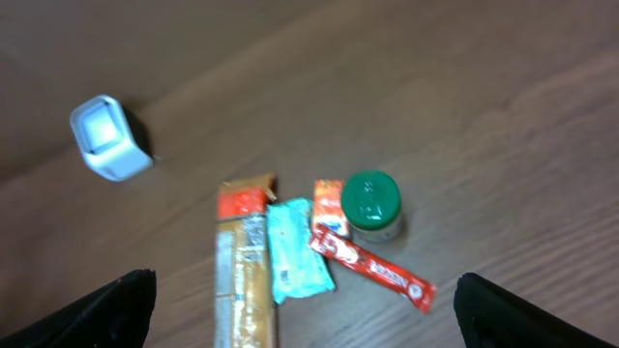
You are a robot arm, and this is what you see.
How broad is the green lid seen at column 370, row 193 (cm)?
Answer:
about 6.3 cm
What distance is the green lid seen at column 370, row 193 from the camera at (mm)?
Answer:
about 343 mm
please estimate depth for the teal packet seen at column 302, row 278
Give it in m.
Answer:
about 0.393 m
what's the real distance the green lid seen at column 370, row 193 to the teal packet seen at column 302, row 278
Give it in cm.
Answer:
about 14.3 cm
